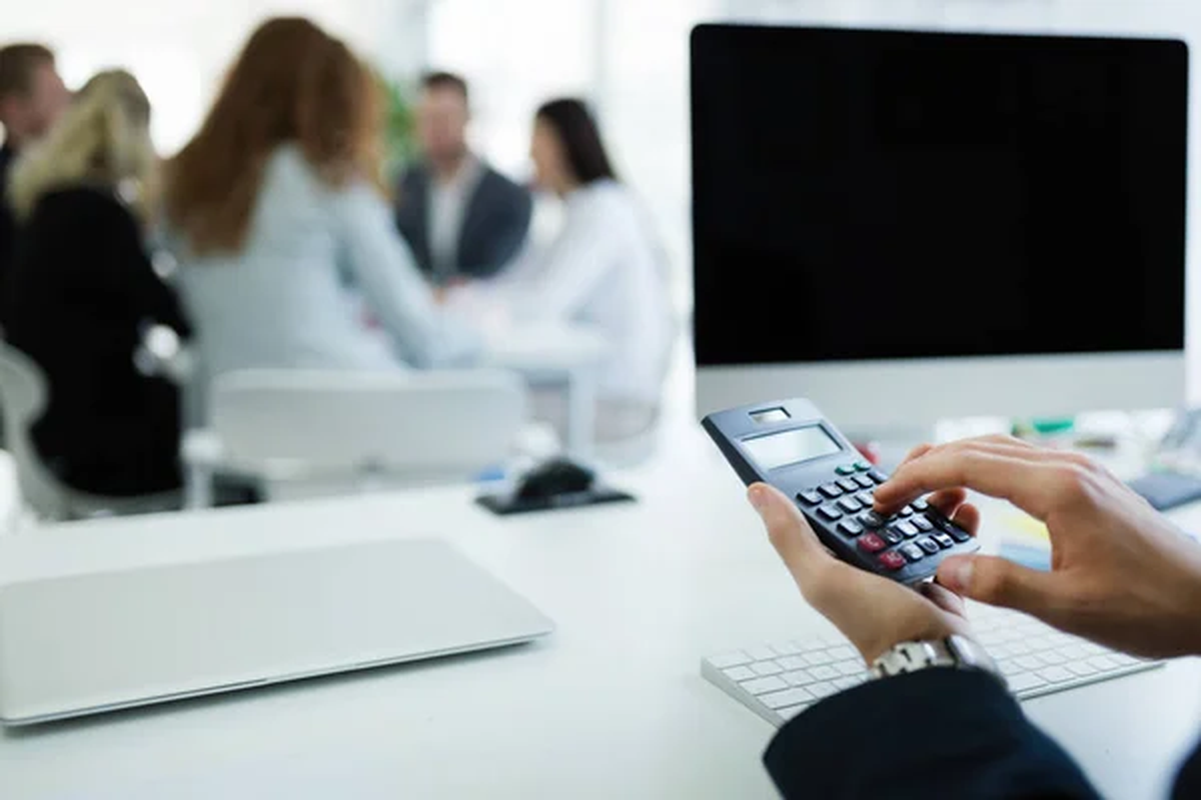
Operator: So how long's the white keyboard? [inches] Leave out the unit.
Robot: 10.9
Operator: Please report the distance between the lens and the white keyboard. [inches] Leave out the unit.
Robot: 44.6
